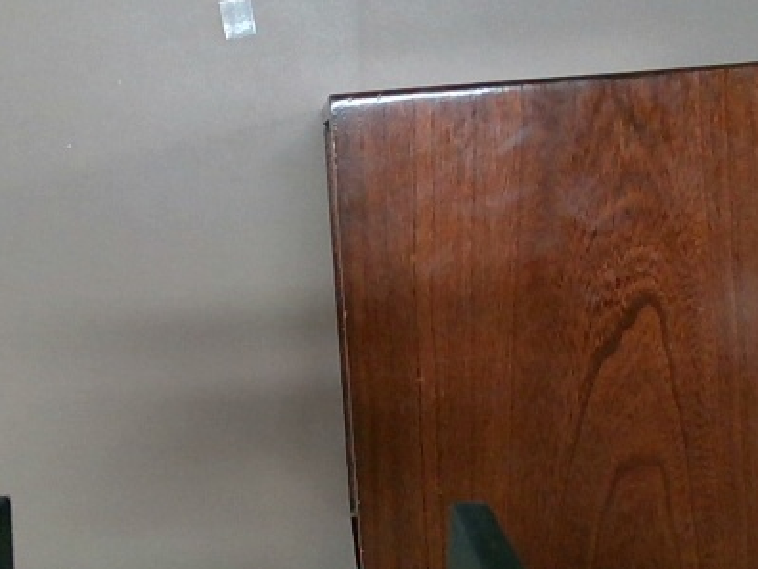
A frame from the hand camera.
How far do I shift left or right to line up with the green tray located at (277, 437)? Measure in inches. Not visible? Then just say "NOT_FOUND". NOT_FOUND
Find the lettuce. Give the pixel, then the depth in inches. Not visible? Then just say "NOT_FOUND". NOT_FOUND
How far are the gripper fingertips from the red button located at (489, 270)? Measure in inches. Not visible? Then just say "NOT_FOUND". NOT_FOUND
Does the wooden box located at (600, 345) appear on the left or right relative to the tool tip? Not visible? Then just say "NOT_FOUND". Right.
